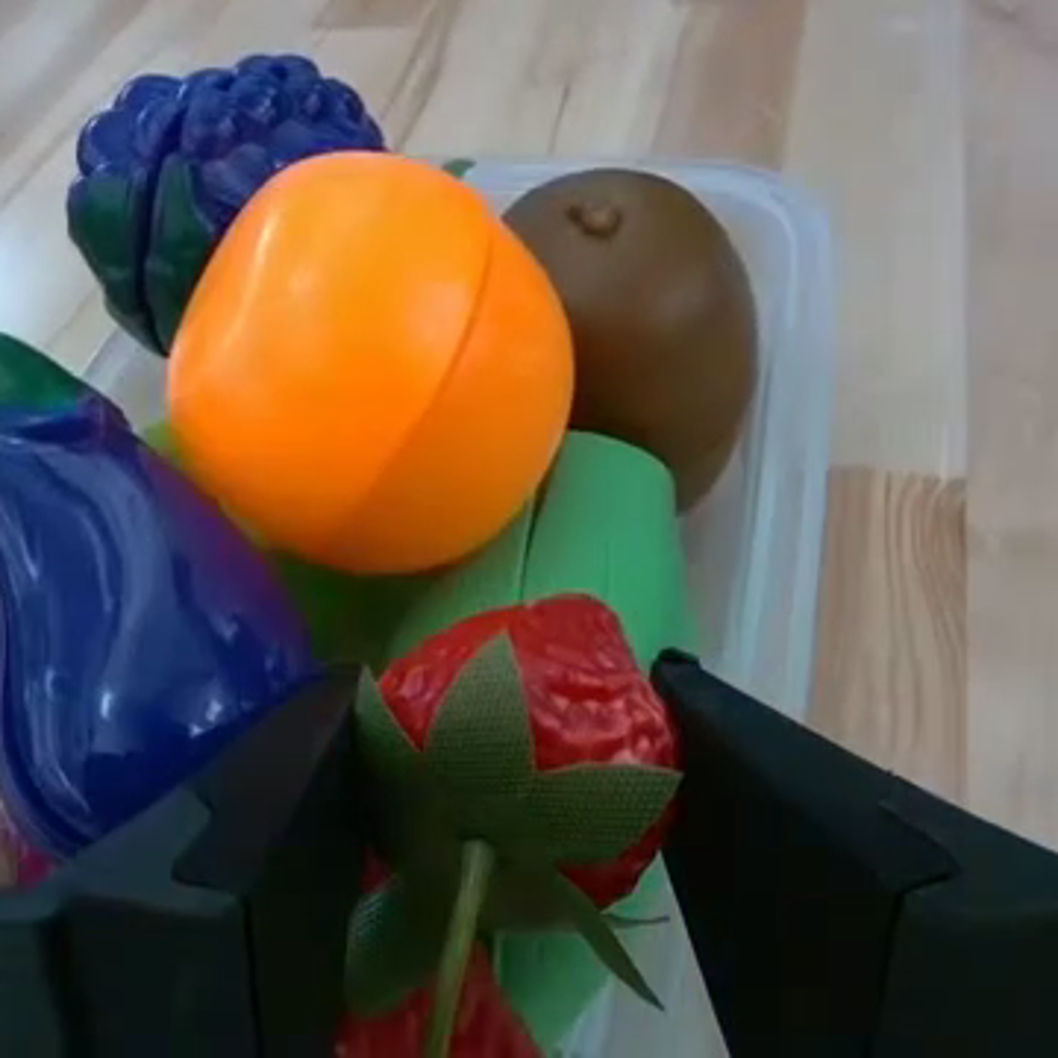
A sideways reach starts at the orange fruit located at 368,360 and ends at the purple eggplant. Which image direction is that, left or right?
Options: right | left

left

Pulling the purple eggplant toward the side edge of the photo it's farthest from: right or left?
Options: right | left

right

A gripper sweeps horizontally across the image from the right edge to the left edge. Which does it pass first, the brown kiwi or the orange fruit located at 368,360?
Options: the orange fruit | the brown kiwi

the brown kiwi

